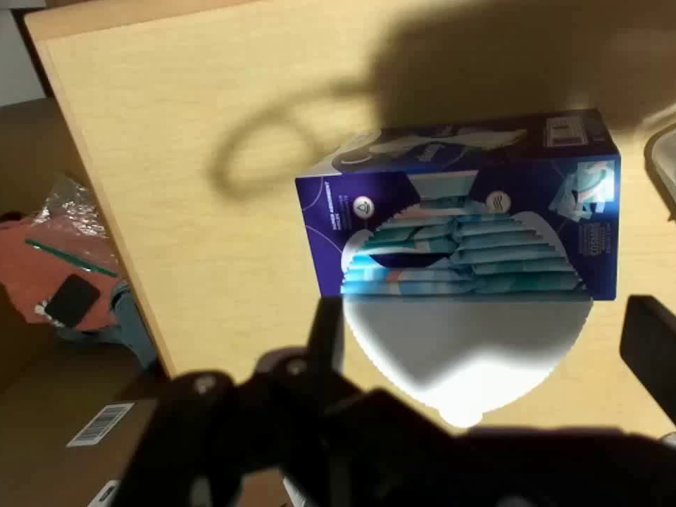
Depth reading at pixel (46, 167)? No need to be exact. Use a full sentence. The camera is separated from pixel (46, 167) by 81cm.
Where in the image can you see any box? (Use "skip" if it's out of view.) (595, 247)
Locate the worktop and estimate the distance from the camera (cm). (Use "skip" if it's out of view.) (225, 282), 61cm
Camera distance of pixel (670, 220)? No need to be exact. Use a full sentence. Seen from the camera, pixel (670, 220) lies at a depth of 40cm.
